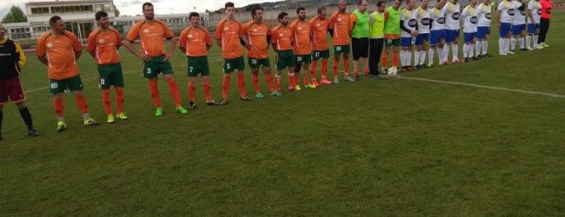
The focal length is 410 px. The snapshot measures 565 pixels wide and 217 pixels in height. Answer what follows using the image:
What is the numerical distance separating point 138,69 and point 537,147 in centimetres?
1461

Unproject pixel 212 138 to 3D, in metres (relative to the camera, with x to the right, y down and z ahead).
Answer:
(-1.01, 0.43, 5.95)

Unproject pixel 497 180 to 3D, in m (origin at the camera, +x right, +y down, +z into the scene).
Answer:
(2.05, 0.68, 3.92)

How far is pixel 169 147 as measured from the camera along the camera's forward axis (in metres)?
5.62

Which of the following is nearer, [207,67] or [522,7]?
[207,67]

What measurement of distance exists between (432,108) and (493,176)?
2976mm

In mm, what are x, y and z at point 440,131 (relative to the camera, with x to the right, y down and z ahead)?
(2125, 310, 5535)

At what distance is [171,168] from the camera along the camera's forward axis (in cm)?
480

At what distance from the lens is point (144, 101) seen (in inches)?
371

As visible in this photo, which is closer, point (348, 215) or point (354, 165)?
point (348, 215)

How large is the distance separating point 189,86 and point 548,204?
20.5ft

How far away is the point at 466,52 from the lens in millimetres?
12211

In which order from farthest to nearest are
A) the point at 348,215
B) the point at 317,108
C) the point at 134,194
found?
the point at 317,108 > the point at 134,194 > the point at 348,215

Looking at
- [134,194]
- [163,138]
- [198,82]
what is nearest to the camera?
[134,194]

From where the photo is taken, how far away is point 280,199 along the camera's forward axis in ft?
12.5

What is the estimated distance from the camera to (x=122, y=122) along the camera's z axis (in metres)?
7.35

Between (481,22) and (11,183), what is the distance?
1218cm

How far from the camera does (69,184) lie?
450cm

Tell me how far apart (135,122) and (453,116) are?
209 inches

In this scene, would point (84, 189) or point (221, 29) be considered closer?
point (84, 189)

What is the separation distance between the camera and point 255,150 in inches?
207

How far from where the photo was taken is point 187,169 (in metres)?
4.73

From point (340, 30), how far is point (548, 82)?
4509mm
